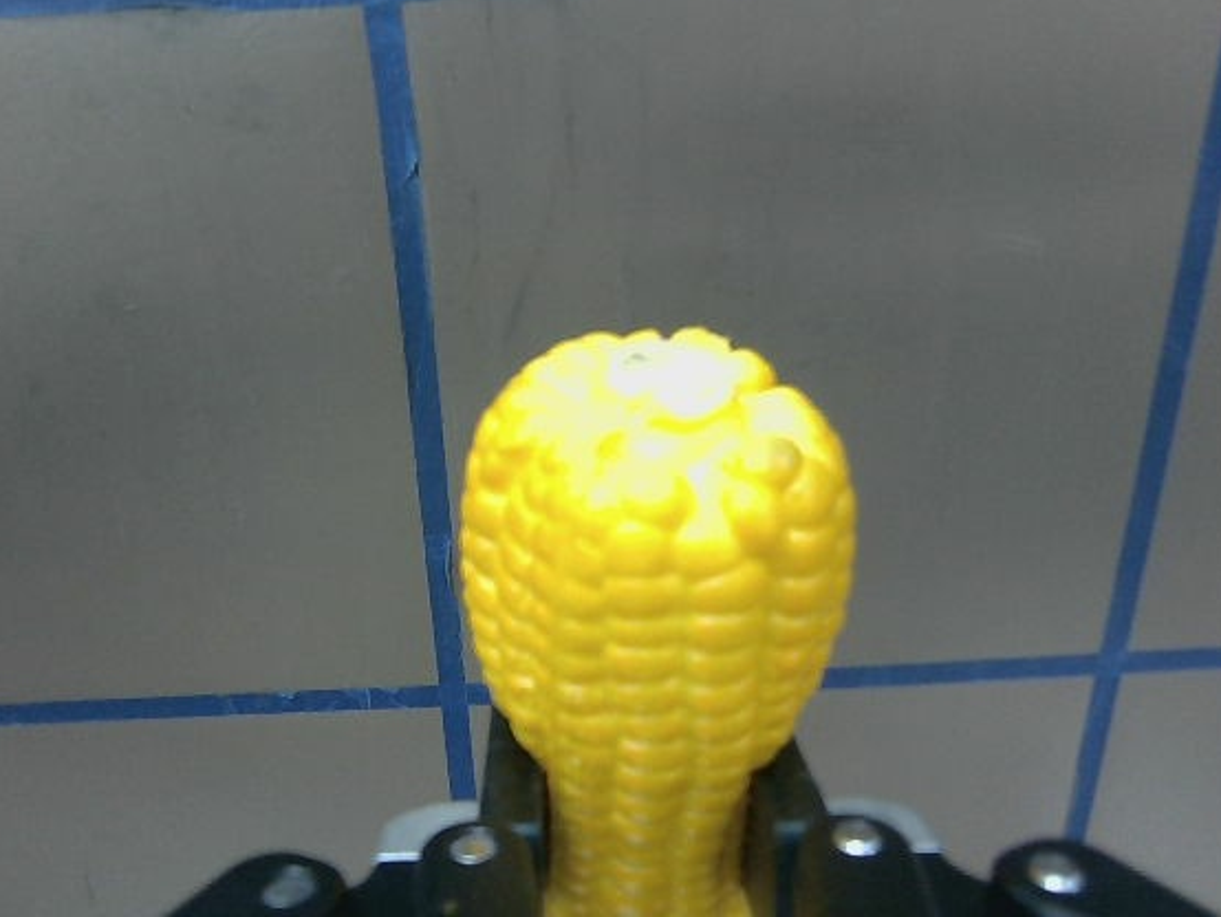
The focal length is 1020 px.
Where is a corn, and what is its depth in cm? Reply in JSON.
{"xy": [662, 499], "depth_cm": 10.8}
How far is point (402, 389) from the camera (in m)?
0.322
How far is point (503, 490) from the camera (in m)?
0.118
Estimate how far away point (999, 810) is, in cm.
39.3
